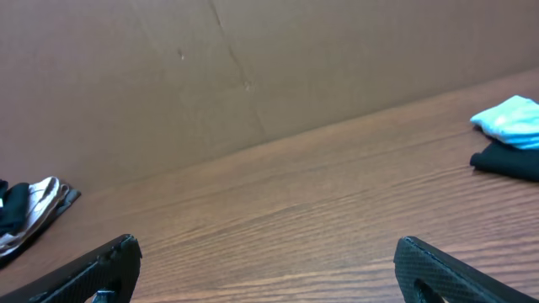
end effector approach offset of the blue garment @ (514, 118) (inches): 11
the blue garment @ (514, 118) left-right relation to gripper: right
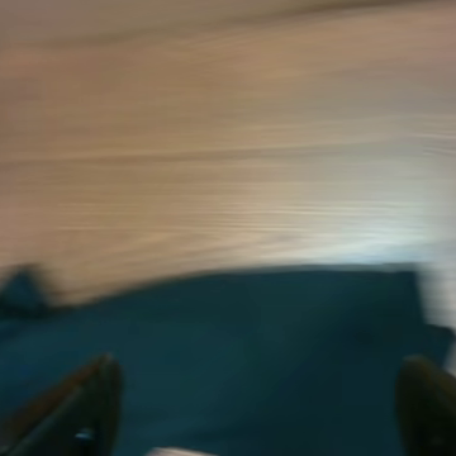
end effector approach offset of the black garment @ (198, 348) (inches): 10
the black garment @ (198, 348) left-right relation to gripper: left
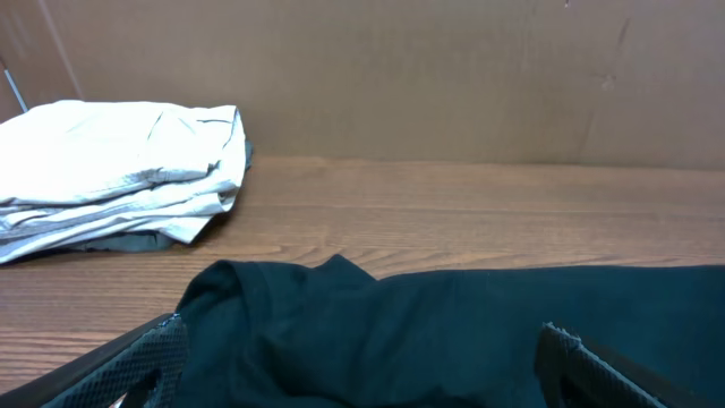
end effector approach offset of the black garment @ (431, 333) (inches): 5
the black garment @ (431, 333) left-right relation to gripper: right
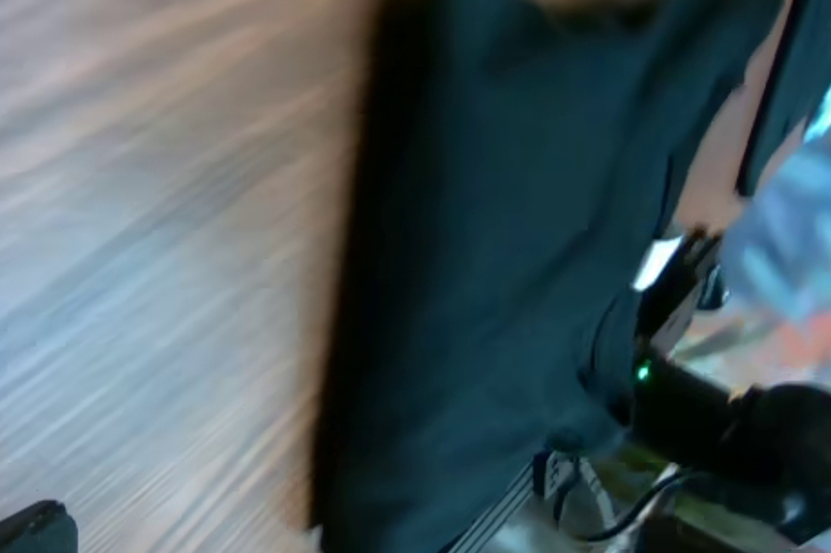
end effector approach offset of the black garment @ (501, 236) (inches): 4
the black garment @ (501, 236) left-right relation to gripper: right
